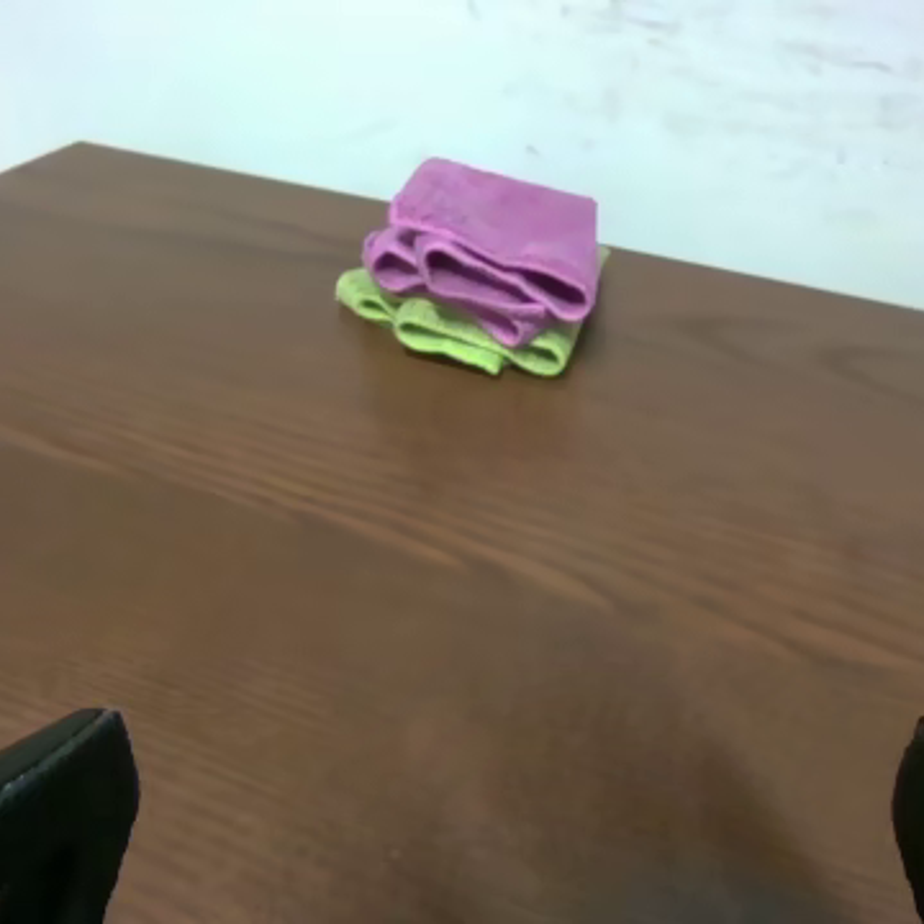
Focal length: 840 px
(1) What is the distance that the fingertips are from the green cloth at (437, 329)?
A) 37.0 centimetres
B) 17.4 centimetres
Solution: A
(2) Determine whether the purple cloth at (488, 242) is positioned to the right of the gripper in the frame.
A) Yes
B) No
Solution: B
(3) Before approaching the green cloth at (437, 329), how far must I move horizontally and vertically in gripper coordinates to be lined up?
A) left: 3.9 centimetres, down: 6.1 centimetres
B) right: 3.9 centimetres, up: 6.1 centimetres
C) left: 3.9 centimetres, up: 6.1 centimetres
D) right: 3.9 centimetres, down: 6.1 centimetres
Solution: A
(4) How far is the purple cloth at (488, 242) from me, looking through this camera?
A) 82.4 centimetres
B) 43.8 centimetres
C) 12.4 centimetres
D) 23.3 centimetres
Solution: B
